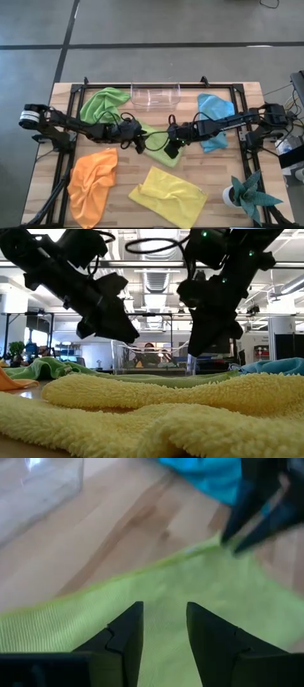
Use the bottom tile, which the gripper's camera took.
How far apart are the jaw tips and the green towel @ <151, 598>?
0.096 m in a straight line.

